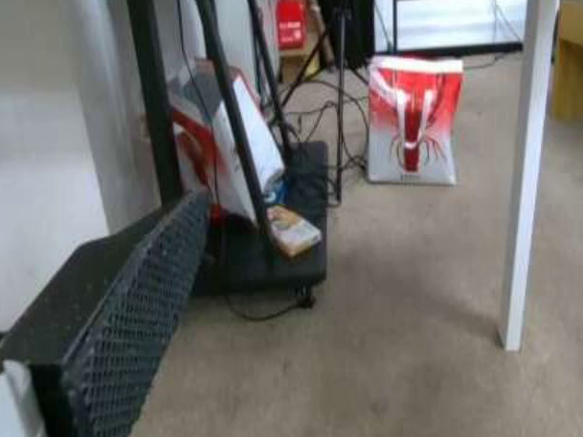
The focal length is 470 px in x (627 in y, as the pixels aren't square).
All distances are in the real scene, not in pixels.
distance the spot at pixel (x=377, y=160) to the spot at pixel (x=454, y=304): 58 centimeters
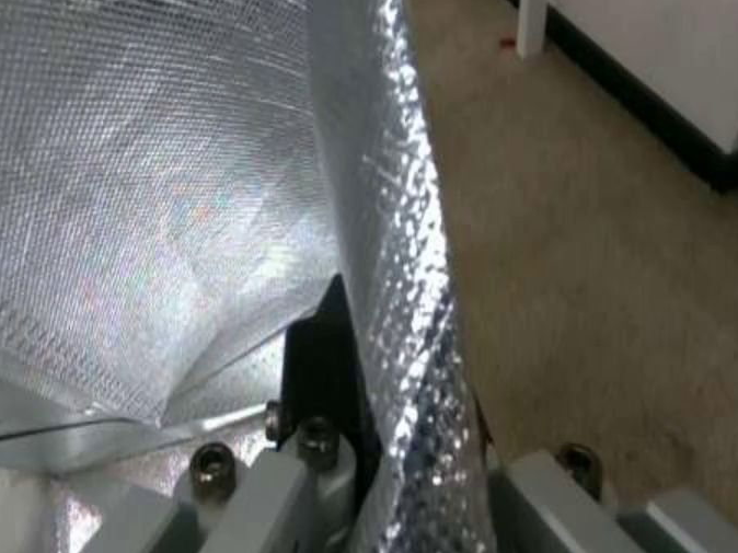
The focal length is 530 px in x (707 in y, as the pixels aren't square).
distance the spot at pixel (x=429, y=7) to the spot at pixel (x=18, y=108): 132 centimeters
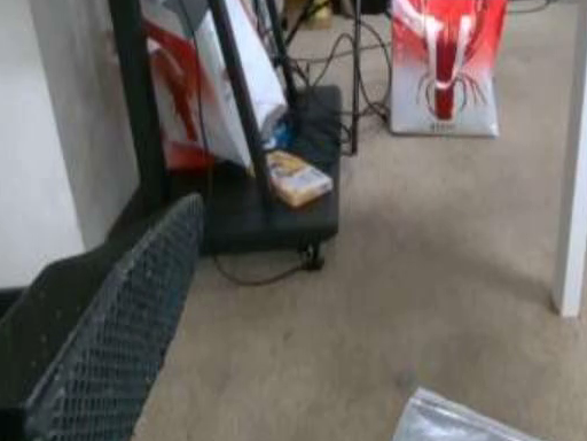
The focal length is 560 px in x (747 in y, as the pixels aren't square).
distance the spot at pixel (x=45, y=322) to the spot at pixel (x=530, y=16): 269 centimeters
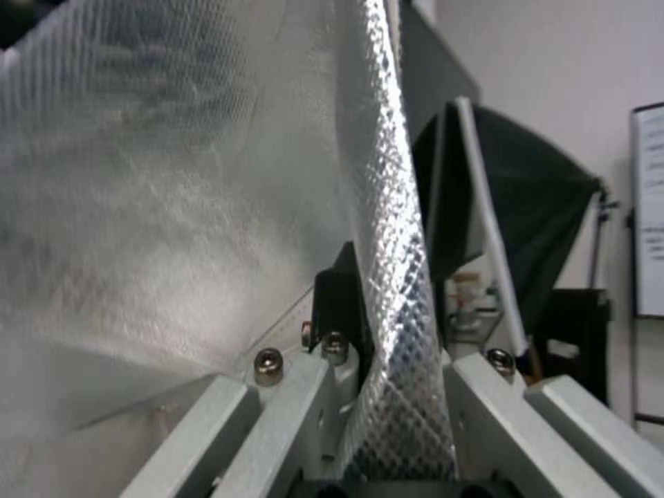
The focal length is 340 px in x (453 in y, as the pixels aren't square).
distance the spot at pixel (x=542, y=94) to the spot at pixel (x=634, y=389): 152 centimeters
